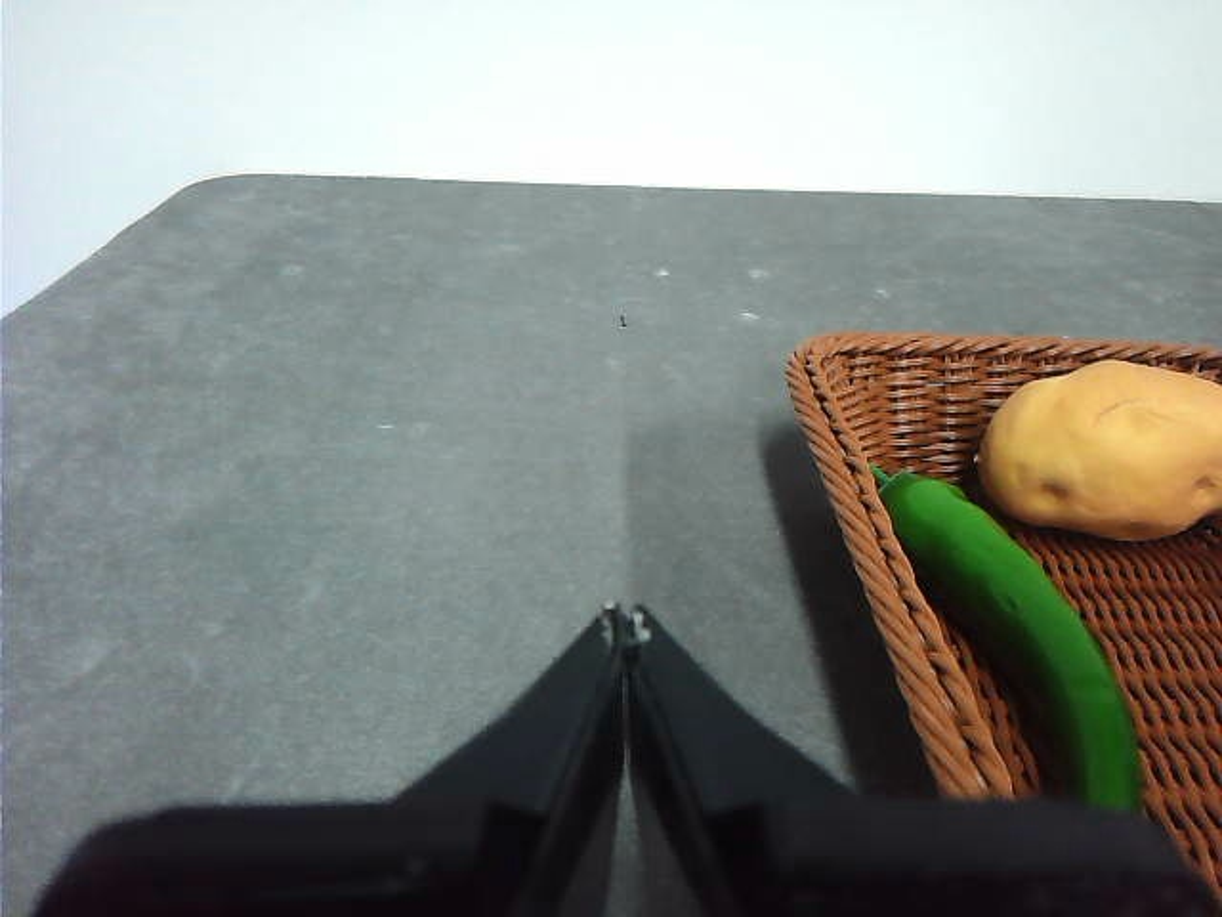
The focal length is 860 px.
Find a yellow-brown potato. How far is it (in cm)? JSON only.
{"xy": [1108, 449], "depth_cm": 29.6}
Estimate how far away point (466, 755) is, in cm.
8.8
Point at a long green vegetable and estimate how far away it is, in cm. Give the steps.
Location: (1012, 612)
Edge pixels: (983, 653), (1067, 600)
Size in pixels = sqrt((1067 - 983)^2 + (653 - 600)^2) = 99 px
Actual size: about 3.0 cm
Distance = focal length * actual size / size in pixels = 860 * 3.0 / 99 = 26.1 cm
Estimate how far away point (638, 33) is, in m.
0.668
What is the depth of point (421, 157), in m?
0.713
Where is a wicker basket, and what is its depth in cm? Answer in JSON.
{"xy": [860, 461], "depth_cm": 27.6}
